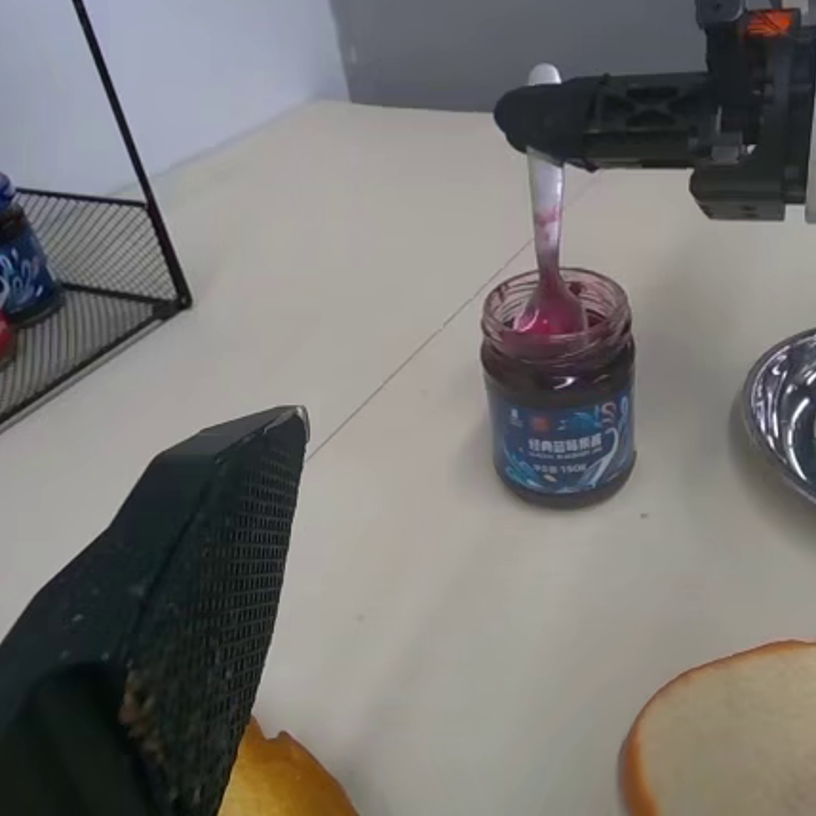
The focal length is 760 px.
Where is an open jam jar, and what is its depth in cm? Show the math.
Location: (556, 392)
Edge pixels: (485, 388), (632, 388)
Span in pixels = 632 - 485 = 147 px
Actual span ≈ 5.1 cm
Depth = focal length * actual span / span in pixels = 760 * 5.1 / 147 = 26.4 cm
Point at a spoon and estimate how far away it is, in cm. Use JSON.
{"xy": [548, 229], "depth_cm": 26.6}
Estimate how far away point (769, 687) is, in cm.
21.3
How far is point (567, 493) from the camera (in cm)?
27.8
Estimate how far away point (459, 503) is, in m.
0.298
